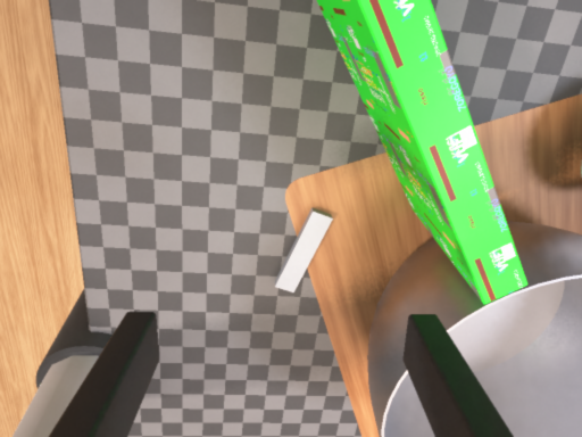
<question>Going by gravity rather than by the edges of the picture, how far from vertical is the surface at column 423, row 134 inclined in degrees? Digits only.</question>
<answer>89</answer>
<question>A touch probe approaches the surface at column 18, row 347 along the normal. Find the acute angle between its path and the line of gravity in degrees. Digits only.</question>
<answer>0</answer>
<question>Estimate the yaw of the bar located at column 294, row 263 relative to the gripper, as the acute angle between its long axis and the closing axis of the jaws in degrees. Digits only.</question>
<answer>68</answer>
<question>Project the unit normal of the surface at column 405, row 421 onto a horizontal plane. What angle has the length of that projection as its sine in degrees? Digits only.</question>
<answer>77</answer>
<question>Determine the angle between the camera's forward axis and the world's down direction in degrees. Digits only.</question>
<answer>27</answer>
